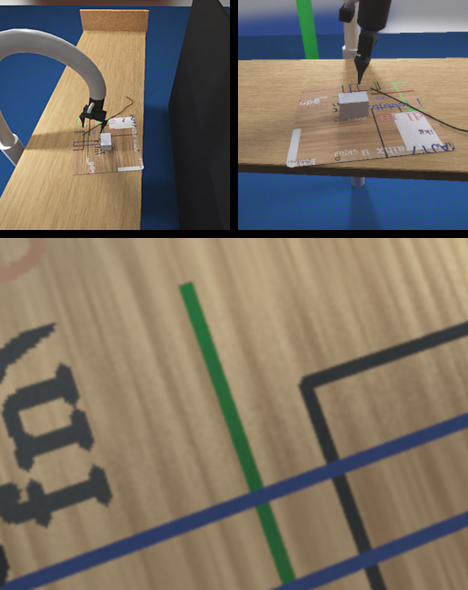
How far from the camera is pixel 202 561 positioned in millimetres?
199

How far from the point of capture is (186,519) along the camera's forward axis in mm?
199

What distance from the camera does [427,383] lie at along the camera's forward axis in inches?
8.26

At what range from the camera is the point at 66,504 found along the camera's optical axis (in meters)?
0.197

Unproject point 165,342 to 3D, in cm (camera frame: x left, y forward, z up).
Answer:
(1.6, 20.4, 1.7)

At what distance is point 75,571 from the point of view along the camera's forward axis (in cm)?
19.5

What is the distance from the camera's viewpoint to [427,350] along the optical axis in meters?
0.211

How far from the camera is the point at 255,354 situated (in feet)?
0.675

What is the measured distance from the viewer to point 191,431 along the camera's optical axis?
202mm

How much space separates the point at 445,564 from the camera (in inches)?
8.06
